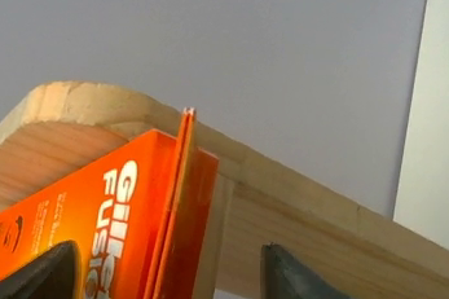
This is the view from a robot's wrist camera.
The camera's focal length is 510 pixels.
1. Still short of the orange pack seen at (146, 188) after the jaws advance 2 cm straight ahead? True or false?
false
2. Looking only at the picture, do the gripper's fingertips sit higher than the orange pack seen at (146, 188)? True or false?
false
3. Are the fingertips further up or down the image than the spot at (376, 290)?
up
